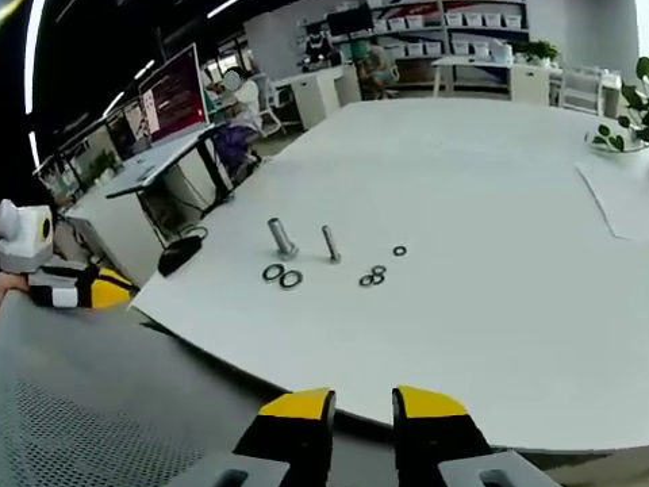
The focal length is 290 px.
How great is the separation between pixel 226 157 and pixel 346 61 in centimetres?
292.9

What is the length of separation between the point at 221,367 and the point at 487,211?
450 millimetres

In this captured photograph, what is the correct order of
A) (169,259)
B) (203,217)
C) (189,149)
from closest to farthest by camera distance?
(169,259) < (189,149) < (203,217)

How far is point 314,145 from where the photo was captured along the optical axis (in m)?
0.820

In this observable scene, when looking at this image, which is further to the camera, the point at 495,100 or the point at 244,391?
the point at 495,100

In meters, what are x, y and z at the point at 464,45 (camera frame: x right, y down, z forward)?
(2.407, -3.680, 3.803)

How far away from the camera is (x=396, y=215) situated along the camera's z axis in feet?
1.470

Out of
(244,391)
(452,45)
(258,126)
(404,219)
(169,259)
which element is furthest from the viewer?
(452,45)

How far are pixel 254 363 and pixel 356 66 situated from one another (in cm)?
457.4

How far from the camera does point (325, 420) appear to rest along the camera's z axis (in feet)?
0.262

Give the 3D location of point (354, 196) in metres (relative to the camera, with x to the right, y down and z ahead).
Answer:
(0.056, -0.088, 0.528)

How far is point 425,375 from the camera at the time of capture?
242 mm

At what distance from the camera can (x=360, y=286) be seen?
0.356 metres

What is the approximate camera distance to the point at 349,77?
3804 millimetres

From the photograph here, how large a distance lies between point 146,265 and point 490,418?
234.8 centimetres

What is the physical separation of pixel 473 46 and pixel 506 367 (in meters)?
5.658

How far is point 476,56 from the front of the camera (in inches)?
94.92

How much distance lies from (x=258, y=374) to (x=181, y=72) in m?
0.765

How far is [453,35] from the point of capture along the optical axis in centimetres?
378.9

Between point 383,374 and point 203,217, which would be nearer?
point 383,374

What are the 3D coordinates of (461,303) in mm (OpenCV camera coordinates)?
(154, 67, 291)

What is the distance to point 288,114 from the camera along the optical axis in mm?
4010

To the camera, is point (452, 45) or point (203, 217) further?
point (452, 45)
